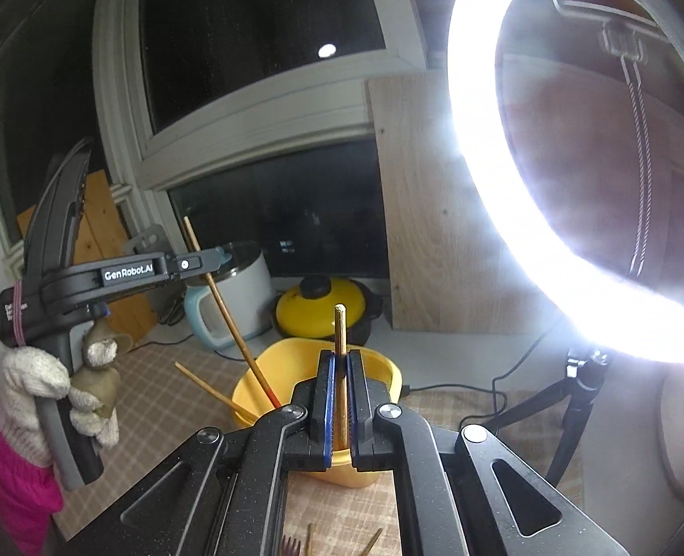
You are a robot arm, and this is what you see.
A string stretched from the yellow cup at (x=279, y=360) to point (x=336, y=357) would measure 18.1 cm.
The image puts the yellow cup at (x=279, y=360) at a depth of 27.7 cm.
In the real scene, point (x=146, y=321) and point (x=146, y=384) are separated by 22.9 cm, point to point.
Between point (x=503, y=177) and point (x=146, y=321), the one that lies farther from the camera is point (x=146, y=321).
